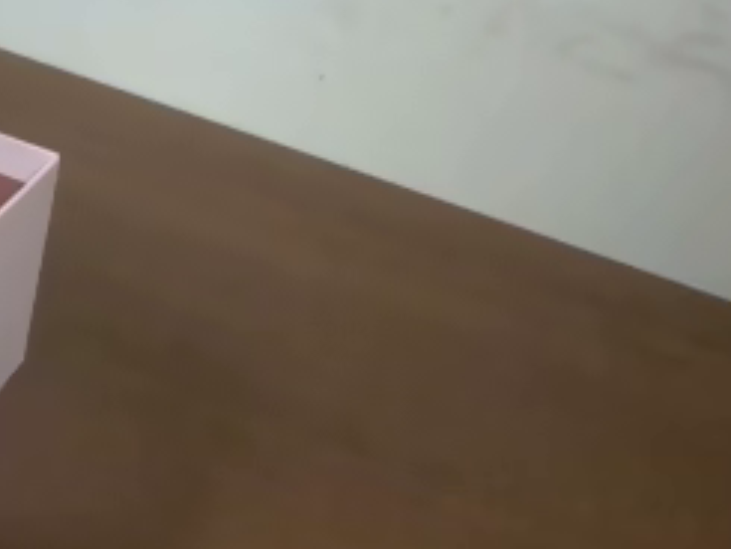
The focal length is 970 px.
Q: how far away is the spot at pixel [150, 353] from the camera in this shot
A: 0.403 meters.
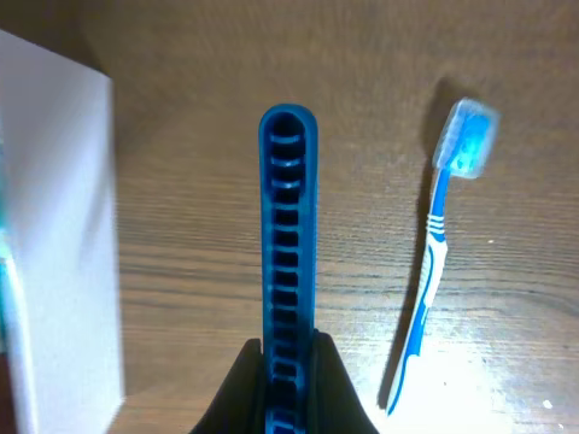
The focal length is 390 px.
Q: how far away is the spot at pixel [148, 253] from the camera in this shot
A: 0.220 meters.
